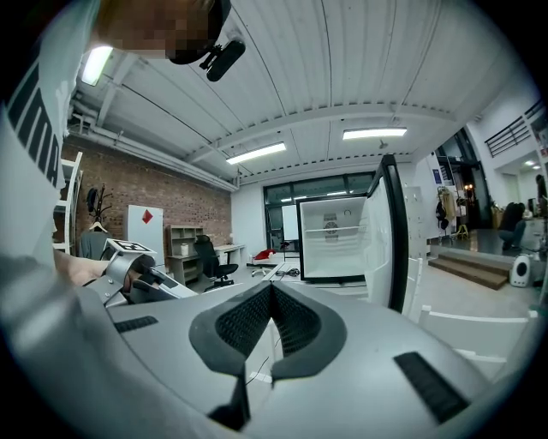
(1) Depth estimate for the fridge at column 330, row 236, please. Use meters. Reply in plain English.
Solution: Roughly 0.83 meters.
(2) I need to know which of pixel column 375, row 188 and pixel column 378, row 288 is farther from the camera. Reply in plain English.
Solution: Pixel column 375, row 188 is farther.
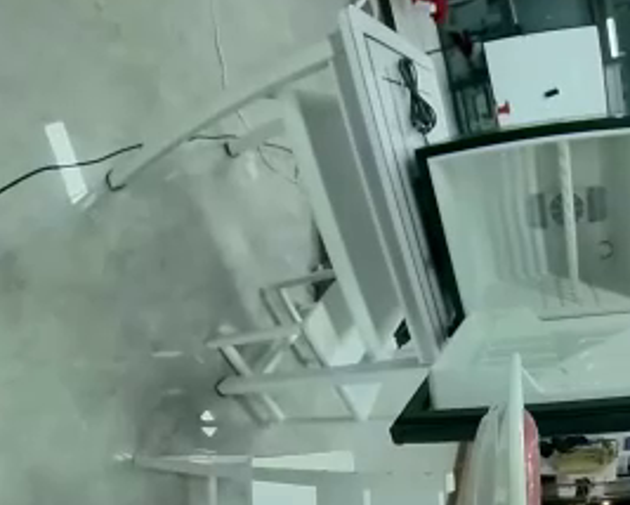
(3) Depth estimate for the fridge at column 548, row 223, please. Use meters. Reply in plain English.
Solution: Roughly 0.75 meters.
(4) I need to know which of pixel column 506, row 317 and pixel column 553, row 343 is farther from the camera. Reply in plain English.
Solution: Pixel column 506, row 317 is farther.
